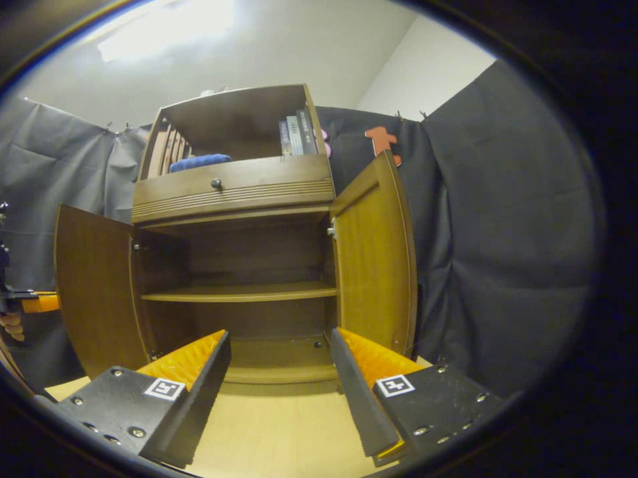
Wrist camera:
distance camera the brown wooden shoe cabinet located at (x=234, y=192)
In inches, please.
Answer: 18.9
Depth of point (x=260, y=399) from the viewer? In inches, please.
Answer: 17.4
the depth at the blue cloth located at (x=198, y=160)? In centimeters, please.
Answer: 49.6
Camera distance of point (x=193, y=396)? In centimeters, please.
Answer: 5.6
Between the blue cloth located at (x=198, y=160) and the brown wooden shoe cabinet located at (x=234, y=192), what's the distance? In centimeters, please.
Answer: 18.1
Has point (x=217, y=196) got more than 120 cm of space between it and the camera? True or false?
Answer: False
